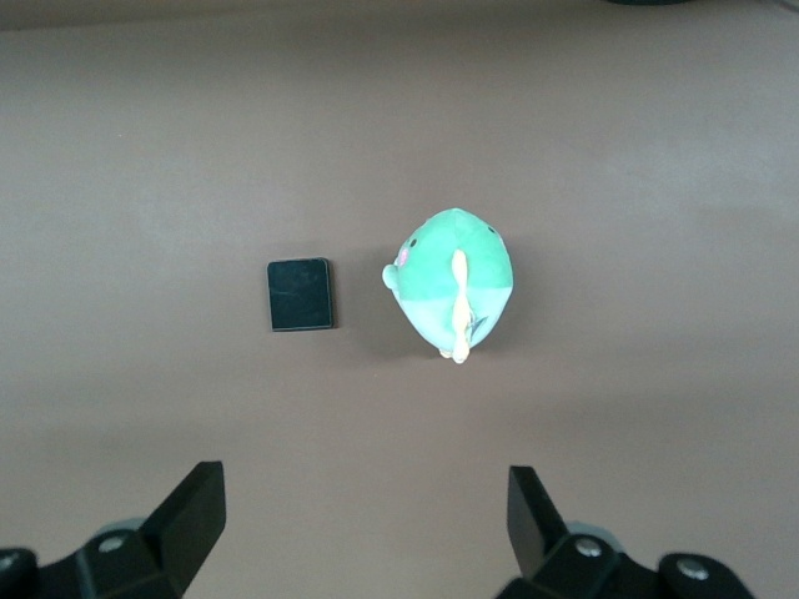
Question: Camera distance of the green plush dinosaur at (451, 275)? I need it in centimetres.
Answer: It's about 40.1 centimetres away.

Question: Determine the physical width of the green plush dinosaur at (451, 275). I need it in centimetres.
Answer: It measures about 10.5 centimetres.

